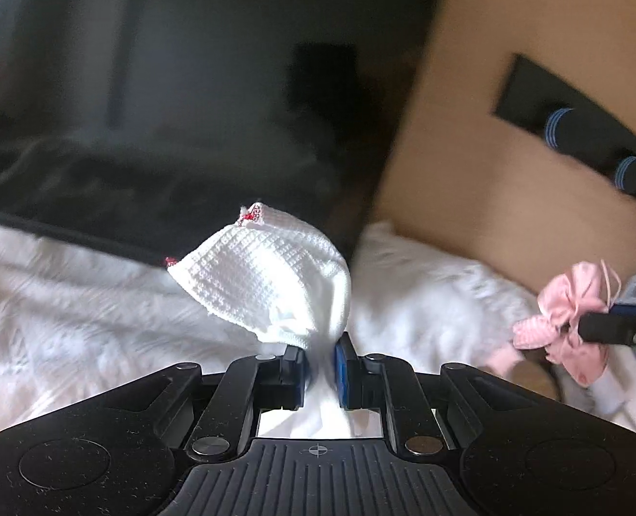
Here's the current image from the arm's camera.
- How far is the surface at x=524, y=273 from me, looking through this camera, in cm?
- approx. 51.6 cm
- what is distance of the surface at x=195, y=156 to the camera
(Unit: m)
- approx. 0.282 m
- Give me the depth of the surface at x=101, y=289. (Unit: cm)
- approx. 32.2 cm
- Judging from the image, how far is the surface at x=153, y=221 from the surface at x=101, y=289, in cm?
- approx. 9.5 cm
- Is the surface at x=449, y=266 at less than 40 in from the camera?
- yes
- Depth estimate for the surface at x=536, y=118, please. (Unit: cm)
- approx. 36.5 cm
